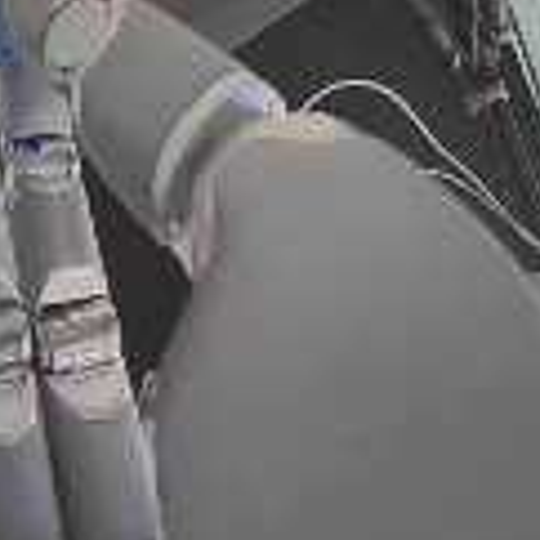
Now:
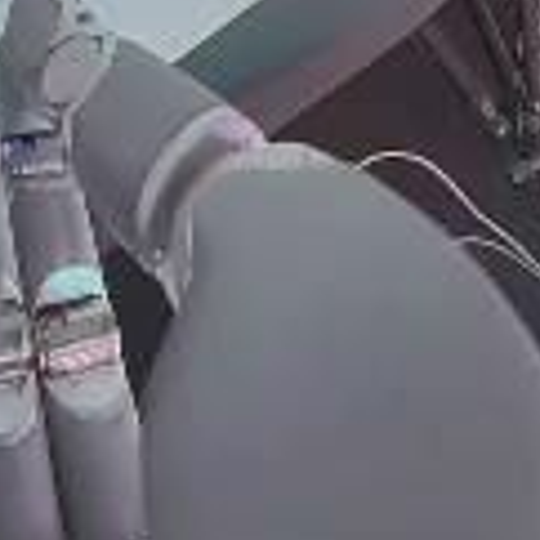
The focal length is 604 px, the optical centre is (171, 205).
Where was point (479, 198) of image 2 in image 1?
[439, 131]
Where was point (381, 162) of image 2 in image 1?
[341, 91]
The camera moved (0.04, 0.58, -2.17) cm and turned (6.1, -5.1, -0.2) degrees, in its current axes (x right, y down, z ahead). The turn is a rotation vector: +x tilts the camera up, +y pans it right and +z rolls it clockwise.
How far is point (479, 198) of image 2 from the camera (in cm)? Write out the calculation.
Same point in image 1: (439, 131)
Lens distortion: too large to triangulate
Depth ≈ 69.6 cm
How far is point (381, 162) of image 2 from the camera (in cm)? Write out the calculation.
Same point in image 1: (341, 91)
Lens distortion: too large to triangulate
Depth ≈ 72.0 cm
